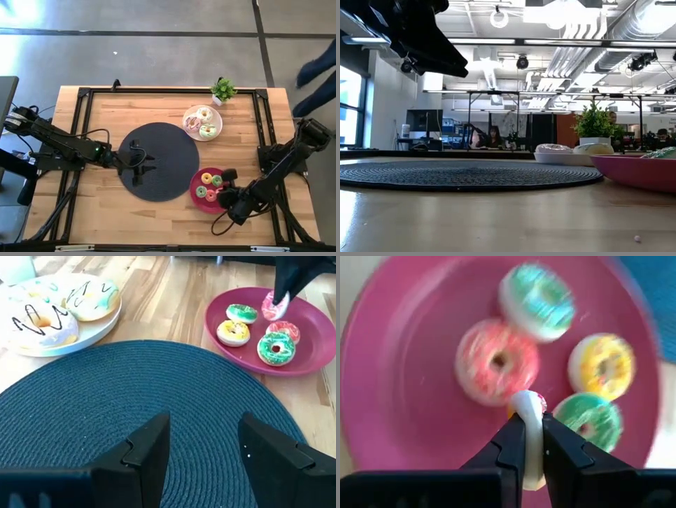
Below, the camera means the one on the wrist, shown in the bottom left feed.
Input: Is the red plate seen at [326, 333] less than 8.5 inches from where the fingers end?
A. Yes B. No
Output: B
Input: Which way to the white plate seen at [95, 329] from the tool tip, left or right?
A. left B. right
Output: A
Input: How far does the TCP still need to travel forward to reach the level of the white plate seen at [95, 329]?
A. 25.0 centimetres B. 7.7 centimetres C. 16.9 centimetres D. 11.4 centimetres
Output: A
